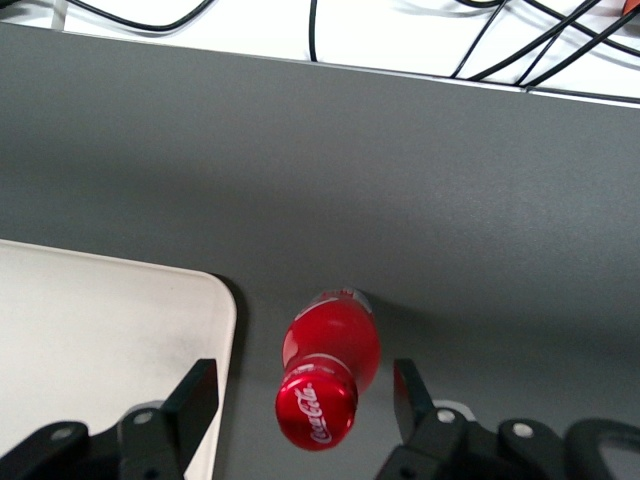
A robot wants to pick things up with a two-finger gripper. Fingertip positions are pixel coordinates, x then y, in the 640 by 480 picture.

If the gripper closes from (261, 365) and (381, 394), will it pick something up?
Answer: Yes

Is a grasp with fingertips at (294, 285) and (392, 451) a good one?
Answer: Yes

